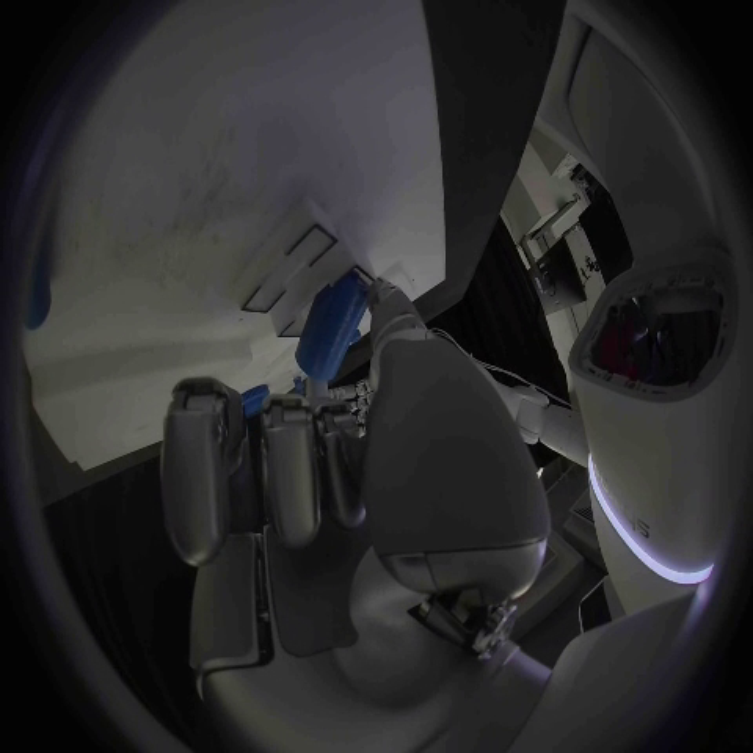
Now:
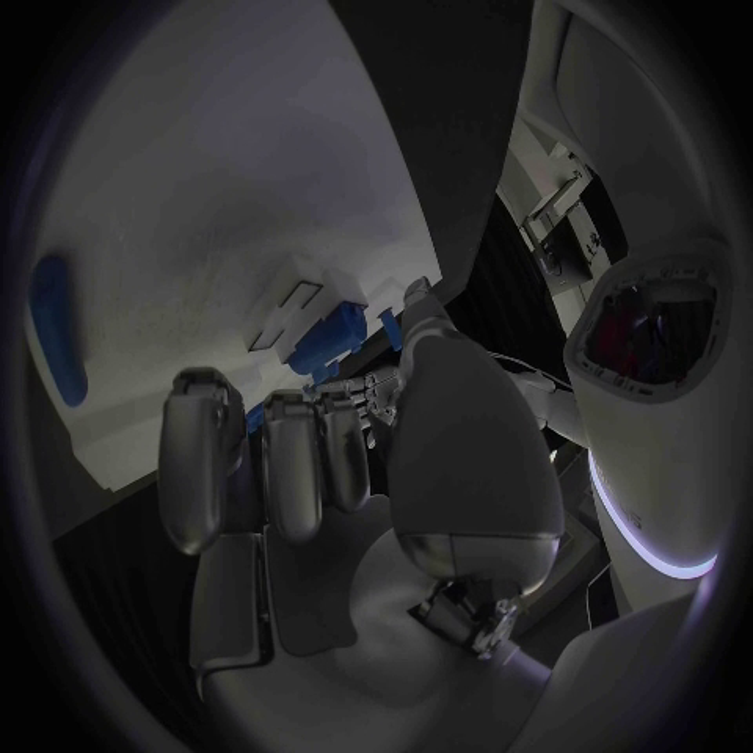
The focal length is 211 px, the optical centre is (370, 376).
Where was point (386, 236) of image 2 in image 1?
[404, 208]
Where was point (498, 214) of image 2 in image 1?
[497, 229]
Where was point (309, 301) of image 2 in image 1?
[318, 260]
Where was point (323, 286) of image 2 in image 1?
[337, 241]
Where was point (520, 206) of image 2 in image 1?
[518, 224]
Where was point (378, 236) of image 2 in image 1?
[396, 206]
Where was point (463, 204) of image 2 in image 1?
[479, 196]
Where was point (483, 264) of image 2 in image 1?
[479, 278]
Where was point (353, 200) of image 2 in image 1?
[380, 151]
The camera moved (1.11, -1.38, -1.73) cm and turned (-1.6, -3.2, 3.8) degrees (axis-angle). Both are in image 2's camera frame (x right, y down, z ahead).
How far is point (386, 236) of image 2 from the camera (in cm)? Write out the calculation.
In image 1: (404, 208)
Lens distortion: too large to triangulate
Estimated depth ≈ 13.1 cm
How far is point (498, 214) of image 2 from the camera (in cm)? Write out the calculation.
In image 1: (497, 229)
Lens distortion: too large to triangulate
Estimated depth ≈ 102.1 cm
